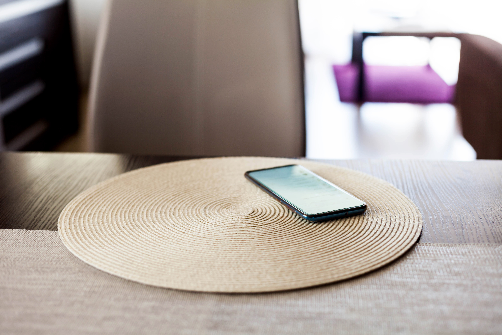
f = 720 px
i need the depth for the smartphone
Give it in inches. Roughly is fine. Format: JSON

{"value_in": 30}

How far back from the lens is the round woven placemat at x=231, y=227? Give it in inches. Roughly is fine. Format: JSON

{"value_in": 27}

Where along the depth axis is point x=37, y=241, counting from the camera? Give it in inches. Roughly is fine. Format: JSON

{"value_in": 27}

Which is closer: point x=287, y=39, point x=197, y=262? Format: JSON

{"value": "point x=197, y=262"}

